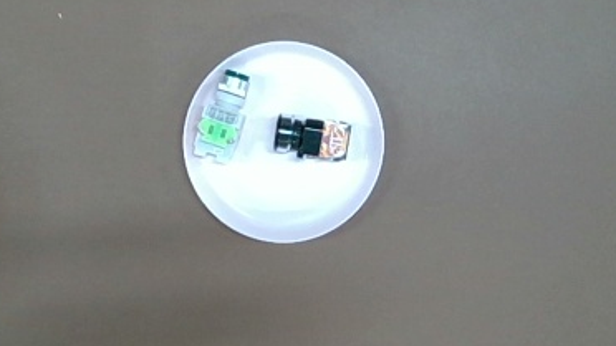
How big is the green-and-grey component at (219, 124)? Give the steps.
Actual size ≈ 7.9 cm
Edges: (211, 156), (235, 72)
Size in the image = √((235 − 211)² + (156 − 72)²) = 87 px
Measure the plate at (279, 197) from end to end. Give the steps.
Actual size ≈ 18.4 cm
Edges: (182, 142), (383, 142)
Size in the image = 383 − 182 = 201 px
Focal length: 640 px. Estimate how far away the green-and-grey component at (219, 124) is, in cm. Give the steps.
Depth = focal length × actual size / size in the image = 640 × 7.9 / 87 = 58.1 cm
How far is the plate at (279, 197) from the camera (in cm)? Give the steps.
Depth = focal length × actual size / size in the image = 640 × 18.4 / 201 = 58.6 cm
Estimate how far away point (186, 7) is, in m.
0.598
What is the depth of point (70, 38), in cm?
60.8
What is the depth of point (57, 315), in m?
0.639
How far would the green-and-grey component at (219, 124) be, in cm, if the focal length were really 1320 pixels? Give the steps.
Depth = focal length × actual size / size in the image = 1320 × 7.9 / 87 = 119.9 cm
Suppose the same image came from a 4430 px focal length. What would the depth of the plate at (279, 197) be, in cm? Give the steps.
Depth = focal length × actual size / size in the image = 4430 × 18.4 / 201 = 405.5 cm
